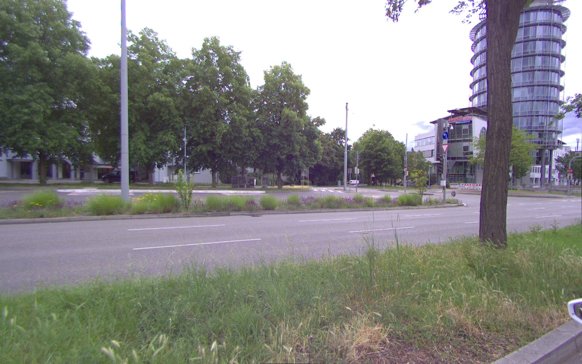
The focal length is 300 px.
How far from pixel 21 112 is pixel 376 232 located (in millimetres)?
26743

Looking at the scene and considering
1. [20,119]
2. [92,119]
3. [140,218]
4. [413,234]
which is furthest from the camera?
[92,119]

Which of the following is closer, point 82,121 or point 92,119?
point 82,121

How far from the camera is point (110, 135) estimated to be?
94.6 feet

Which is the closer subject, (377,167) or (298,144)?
(298,144)

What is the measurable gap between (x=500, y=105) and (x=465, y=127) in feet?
222

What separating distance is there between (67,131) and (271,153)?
1908 cm

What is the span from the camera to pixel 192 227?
9.50 m

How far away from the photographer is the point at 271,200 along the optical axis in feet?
50.2

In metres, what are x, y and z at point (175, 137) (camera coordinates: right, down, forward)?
(-11.72, -4.45, 29.74)

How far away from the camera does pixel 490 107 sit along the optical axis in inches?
210

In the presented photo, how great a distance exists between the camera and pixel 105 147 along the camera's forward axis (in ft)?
109

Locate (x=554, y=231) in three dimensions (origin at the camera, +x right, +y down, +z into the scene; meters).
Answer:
(7.12, 1.23, 8.11)

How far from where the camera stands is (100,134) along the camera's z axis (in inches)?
1125

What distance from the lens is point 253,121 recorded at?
32.4m

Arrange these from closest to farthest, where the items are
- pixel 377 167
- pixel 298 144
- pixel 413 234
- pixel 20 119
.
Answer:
pixel 413 234 < pixel 20 119 < pixel 298 144 < pixel 377 167

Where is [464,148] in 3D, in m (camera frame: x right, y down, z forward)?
(41.04, -8.32, 71.47)

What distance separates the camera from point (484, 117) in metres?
5.42

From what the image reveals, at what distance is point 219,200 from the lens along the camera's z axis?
14.3 meters

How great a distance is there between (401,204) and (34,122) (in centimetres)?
2734

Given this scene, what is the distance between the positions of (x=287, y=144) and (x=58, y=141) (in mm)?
20360

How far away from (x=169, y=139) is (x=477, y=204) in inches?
1063

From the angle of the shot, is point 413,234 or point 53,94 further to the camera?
point 53,94
